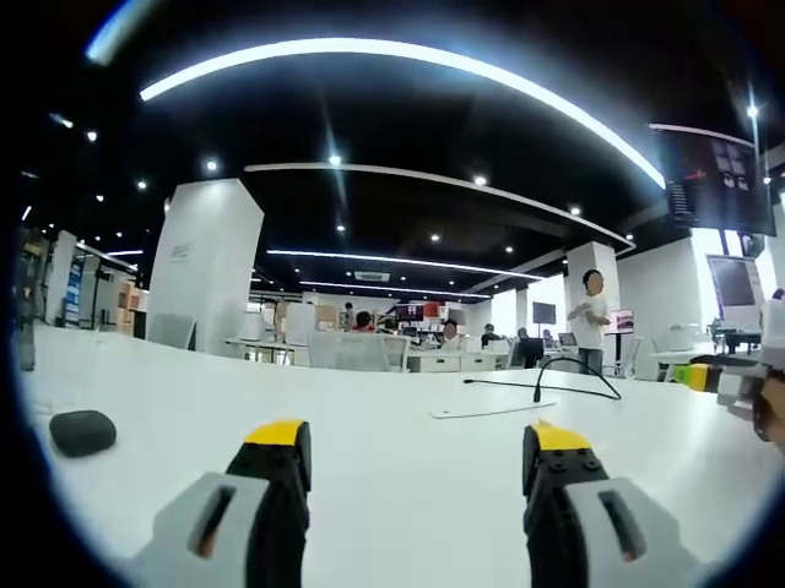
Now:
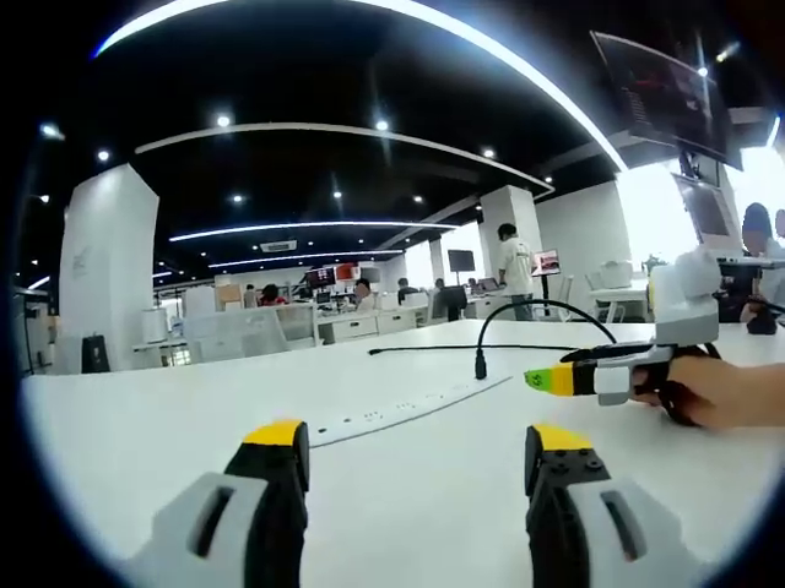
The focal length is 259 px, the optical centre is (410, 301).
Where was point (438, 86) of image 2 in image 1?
[528, 144]
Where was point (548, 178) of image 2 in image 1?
[630, 235]
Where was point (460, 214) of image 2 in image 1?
[547, 267]
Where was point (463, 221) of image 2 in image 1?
[549, 273]
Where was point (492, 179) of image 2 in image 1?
[578, 235]
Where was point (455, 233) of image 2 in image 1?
[541, 284]
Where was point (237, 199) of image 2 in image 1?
[339, 228]
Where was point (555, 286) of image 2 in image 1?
[626, 345]
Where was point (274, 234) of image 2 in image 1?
[368, 264]
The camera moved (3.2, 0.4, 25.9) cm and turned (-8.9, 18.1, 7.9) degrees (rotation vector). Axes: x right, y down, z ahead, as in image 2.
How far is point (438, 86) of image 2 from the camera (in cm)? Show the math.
Same point in image 1: (528, 144)
Lens distortion: too large to triangulate
Depth: about 193.3 cm
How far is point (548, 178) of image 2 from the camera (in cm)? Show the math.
Same point in image 1: (630, 235)
Lens distortion: too large to triangulate
Depth: about 397.0 cm
